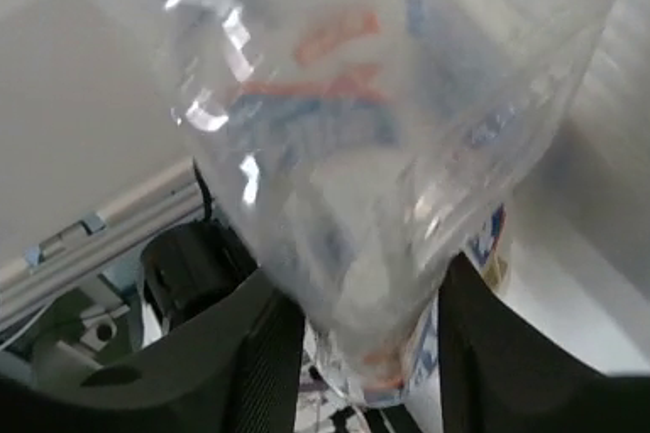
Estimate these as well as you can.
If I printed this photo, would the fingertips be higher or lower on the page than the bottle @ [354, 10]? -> The fingertips are lower in the photo.
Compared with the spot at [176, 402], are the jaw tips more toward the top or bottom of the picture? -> The jaw tips are nearer the top of the picture than the spot at [176, 402].
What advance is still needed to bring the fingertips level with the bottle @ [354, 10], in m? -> About 0.026 m along the axis.
